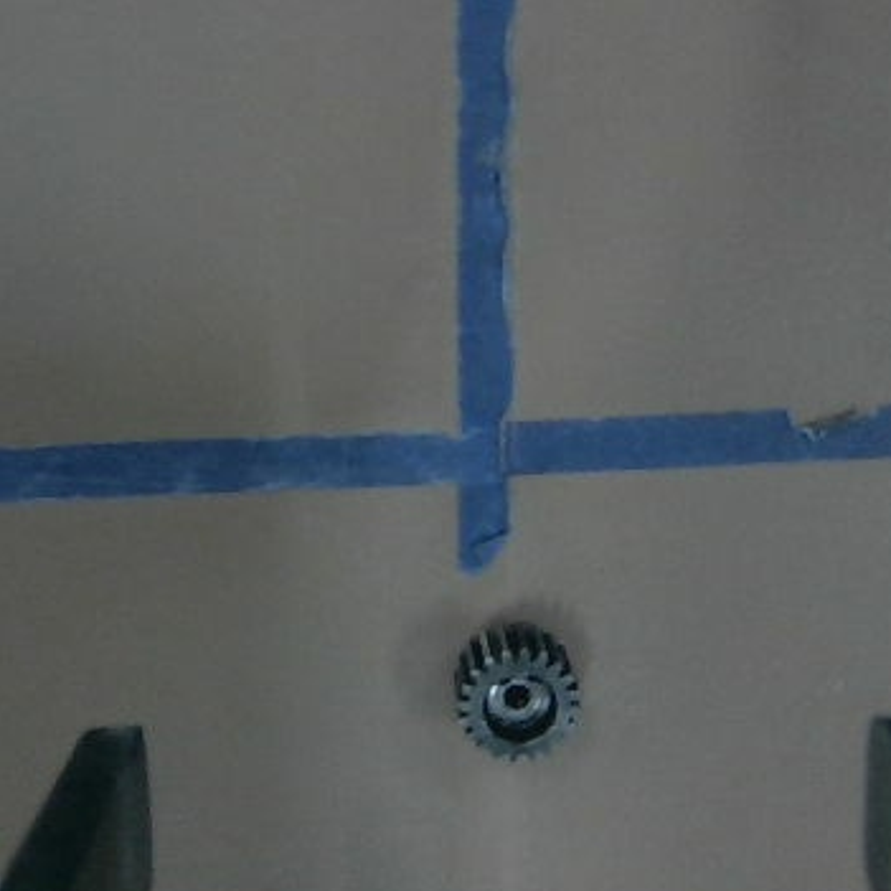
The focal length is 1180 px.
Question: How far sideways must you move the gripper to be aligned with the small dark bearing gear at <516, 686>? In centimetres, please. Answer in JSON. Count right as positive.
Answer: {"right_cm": 0.7}

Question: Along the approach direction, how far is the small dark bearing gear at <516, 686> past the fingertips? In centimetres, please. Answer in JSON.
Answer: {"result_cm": 5.2}

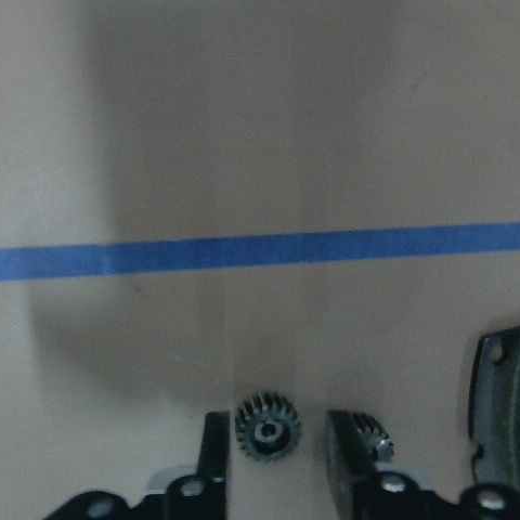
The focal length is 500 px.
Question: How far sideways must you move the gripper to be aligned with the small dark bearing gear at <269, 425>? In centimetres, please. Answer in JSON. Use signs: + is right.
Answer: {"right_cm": -0.2}

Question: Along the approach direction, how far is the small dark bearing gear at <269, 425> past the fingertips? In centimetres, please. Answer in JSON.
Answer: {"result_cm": 1.4}

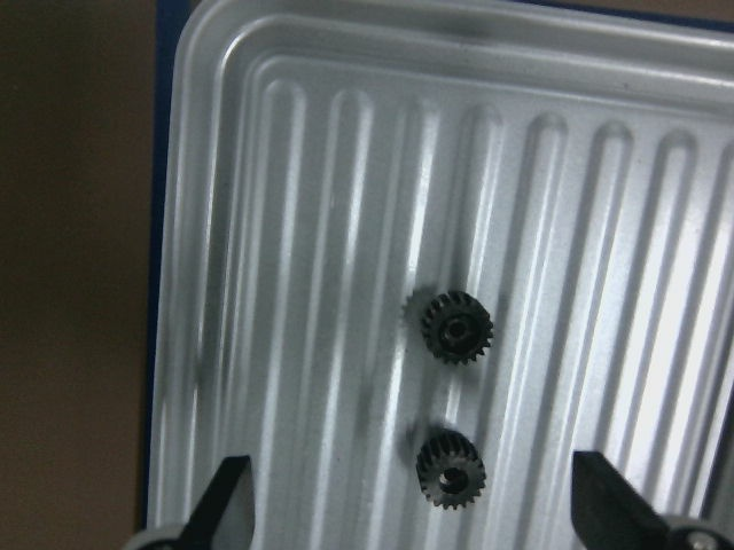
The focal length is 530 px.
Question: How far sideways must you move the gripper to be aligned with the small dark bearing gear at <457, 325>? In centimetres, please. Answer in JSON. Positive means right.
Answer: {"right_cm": 1.5}

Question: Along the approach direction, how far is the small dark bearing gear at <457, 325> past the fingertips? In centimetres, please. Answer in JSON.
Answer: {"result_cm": 0.9}

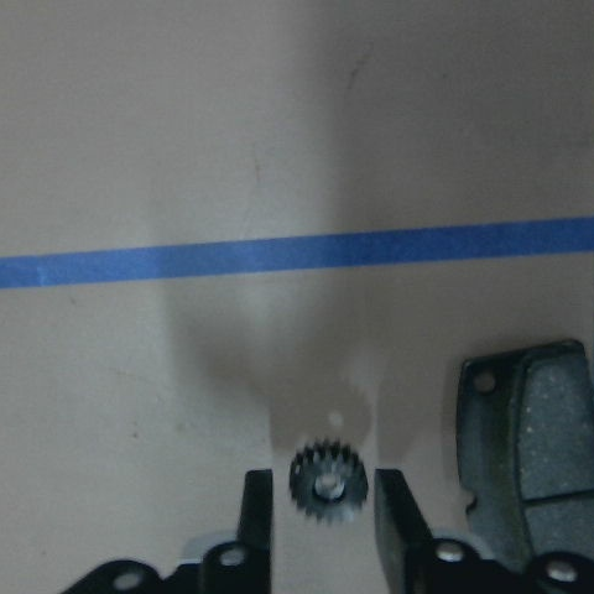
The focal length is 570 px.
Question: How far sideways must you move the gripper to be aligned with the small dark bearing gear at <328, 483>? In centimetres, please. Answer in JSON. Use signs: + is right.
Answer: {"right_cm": 0.3}

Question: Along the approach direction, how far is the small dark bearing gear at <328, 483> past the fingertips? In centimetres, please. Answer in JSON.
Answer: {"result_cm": 1.9}

